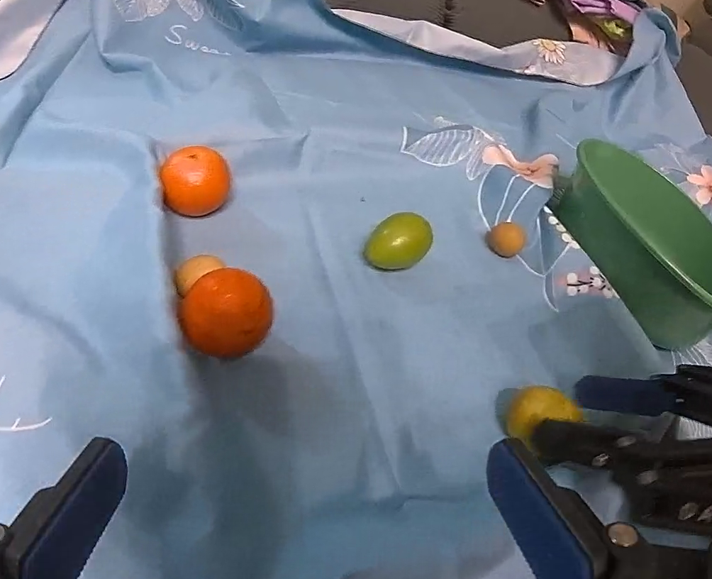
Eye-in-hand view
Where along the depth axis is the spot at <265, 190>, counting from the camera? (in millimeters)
292 millimeters.
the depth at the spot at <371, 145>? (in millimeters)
327 millimeters.
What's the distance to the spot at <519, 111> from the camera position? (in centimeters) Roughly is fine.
54 centimeters.
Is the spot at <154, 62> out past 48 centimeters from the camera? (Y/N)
N.
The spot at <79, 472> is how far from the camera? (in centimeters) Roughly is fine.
8 centimeters.
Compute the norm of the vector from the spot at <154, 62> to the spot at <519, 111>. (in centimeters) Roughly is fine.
46 centimeters.
